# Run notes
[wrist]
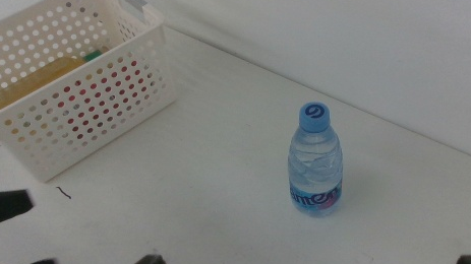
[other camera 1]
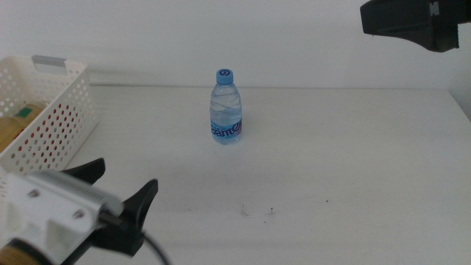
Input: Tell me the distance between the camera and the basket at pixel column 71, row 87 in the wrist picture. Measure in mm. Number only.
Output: 570
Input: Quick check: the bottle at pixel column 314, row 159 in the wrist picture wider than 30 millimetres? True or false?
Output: true
